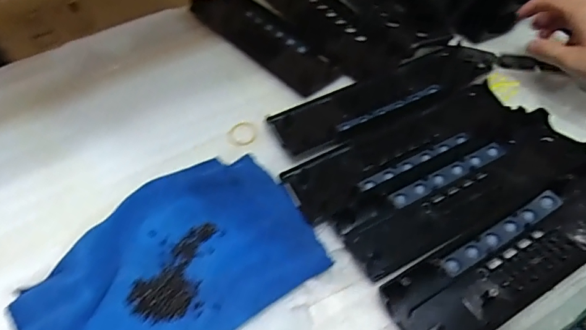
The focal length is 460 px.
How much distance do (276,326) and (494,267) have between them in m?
0.18

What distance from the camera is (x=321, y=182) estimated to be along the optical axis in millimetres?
432

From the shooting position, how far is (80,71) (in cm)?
58.5

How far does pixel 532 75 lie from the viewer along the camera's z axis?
1.645ft

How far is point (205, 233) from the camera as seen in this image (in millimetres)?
406

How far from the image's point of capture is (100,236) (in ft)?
1.27

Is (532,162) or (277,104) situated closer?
(532,162)

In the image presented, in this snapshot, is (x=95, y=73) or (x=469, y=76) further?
(x=95, y=73)

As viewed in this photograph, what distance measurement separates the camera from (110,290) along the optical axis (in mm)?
374

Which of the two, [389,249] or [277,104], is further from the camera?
[277,104]

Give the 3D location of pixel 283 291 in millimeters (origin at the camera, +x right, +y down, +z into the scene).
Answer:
(-8, 102, 374)

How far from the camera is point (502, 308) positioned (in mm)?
350

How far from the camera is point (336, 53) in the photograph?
0.54 m

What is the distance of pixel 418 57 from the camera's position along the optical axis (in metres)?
0.52

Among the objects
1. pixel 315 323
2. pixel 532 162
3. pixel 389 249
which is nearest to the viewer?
pixel 315 323

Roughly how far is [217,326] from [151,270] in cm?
7.6

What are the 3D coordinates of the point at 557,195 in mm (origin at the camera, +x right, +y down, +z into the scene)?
(228, 26, 400)

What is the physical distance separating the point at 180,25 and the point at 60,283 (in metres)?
0.38

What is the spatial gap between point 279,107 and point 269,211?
139 millimetres

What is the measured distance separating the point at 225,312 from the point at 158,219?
0.11m

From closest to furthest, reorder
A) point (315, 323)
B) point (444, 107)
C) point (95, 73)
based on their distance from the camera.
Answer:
point (315, 323)
point (444, 107)
point (95, 73)

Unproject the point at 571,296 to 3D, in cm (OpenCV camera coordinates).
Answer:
(21.7, 10.3, 36.1)

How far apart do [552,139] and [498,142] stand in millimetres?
50
